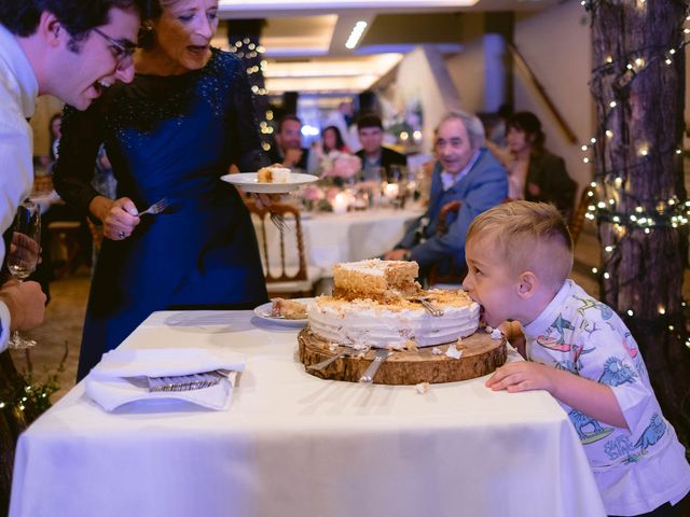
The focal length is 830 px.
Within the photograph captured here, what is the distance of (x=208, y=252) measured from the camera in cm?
265

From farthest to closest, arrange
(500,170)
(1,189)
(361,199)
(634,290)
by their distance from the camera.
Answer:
(361,199) > (500,170) > (634,290) > (1,189)

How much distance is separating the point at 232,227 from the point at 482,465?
1461 mm

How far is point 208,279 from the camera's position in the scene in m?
2.64

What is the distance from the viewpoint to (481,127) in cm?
456

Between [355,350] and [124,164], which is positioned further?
[124,164]

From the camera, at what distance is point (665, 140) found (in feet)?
10.1

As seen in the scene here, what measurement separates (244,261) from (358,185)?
3.45 m

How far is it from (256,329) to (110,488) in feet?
2.52

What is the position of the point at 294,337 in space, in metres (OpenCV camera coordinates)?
(-0.12, 0.19, 2.04)

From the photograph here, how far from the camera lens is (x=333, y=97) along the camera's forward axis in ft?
99.2

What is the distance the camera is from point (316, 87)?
2445 cm

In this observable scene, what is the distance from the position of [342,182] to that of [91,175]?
11.6 feet

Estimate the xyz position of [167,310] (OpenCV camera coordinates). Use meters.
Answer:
(-0.54, 0.16, 2.54)

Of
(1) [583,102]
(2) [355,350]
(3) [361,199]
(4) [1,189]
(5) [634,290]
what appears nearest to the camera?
(4) [1,189]

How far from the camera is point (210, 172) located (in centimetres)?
267

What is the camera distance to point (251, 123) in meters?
2.74

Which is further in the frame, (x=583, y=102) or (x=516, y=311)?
(x=583, y=102)

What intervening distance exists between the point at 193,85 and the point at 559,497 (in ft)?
5.75

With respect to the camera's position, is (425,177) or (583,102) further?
(583,102)

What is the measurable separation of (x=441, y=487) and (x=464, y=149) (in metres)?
3.24

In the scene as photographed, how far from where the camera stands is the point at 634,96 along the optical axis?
10.1 ft

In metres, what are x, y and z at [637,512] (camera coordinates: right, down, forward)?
(0.63, 0.55, 1.79)
